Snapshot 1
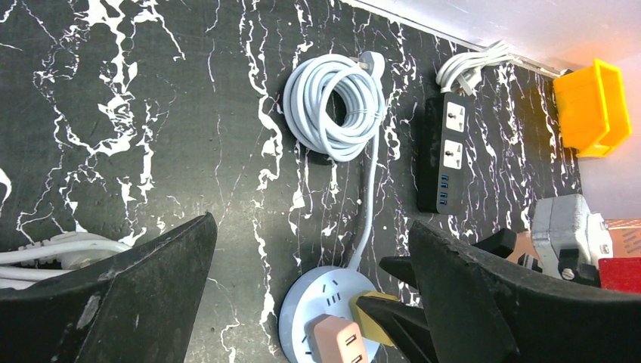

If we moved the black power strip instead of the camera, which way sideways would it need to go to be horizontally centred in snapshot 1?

left

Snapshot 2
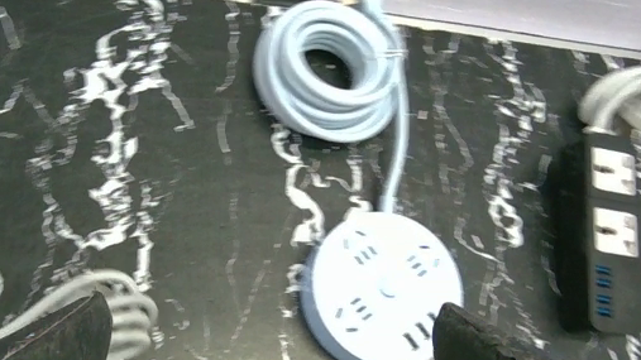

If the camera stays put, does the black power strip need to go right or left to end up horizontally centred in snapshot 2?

left

